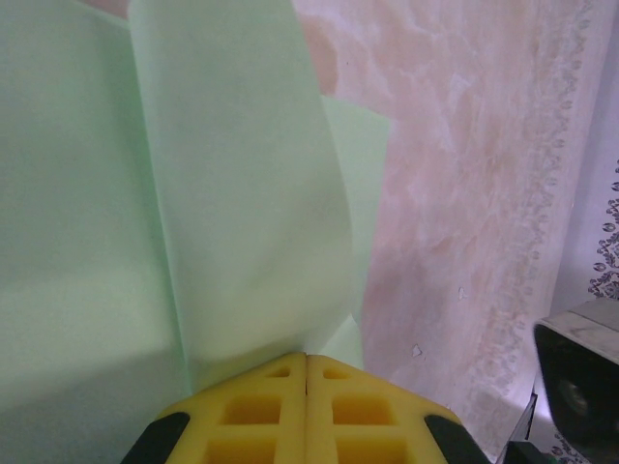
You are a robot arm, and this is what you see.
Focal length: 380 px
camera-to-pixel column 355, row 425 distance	0.061 m.
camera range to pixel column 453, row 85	0.141 m.
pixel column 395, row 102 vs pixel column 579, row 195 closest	Pixel column 395, row 102.
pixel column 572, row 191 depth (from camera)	0.489 m.
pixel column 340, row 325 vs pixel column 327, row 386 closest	Pixel column 327, row 386.
